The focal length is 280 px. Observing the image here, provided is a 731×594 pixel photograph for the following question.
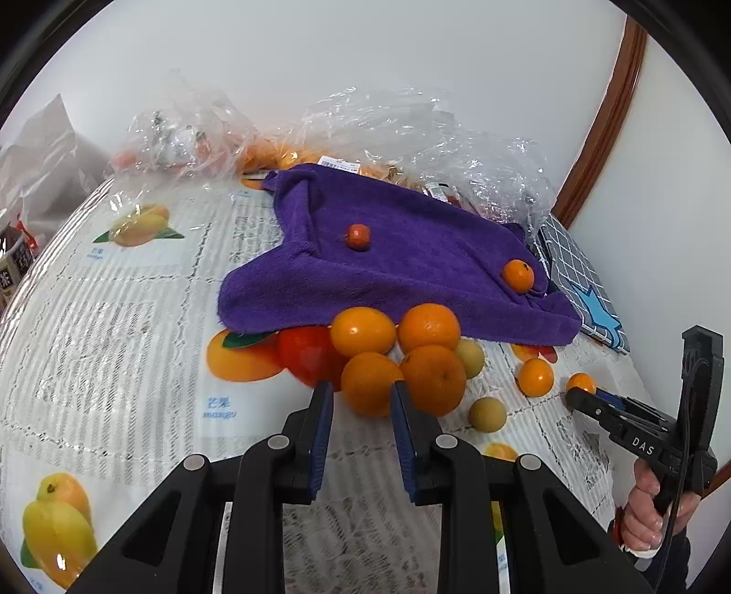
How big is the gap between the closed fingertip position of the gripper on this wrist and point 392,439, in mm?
37

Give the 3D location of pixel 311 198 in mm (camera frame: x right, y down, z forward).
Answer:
(-49, -118, 260)

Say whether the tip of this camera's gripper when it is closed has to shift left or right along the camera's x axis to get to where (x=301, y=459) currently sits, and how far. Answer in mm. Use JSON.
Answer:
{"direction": "left", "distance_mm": 17}

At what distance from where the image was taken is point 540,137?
46.6 cm

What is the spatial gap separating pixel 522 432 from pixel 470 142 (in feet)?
1.46

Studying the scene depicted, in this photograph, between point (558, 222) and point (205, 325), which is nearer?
point (205, 325)

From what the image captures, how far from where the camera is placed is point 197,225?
0.21 meters

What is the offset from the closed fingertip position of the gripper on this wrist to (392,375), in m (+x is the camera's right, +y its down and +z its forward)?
(0.016, -0.006, 0.006)

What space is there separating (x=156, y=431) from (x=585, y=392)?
0.31 meters

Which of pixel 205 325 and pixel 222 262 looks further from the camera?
pixel 222 262

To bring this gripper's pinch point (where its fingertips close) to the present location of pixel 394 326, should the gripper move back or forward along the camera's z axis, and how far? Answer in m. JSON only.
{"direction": "forward", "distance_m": 0.037}

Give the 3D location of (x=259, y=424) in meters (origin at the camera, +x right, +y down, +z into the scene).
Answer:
(-0.049, 0.052, 0.123)

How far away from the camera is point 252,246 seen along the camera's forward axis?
21.3cm

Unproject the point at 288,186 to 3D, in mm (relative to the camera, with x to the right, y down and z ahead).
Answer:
(-68, -124, 242)

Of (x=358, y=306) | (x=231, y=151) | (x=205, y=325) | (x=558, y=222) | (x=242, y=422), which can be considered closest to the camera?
(x=242, y=422)

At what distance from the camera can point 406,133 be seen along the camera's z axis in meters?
0.39

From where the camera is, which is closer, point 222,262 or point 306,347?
point 306,347

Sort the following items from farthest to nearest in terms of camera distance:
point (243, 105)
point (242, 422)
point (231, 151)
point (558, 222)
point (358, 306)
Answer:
point (558, 222) > point (243, 105) > point (231, 151) > point (358, 306) > point (242, 422)

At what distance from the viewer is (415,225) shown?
13.43 inches

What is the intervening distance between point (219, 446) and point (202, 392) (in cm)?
3.0

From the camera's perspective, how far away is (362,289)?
172 mm

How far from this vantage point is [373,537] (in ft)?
0.32

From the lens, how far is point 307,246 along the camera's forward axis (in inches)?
6.43

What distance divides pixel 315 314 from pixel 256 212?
15.2 cm

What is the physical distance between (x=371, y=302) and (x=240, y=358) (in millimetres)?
87

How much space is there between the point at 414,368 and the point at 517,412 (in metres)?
0.11

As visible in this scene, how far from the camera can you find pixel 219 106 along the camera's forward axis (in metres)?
0.23
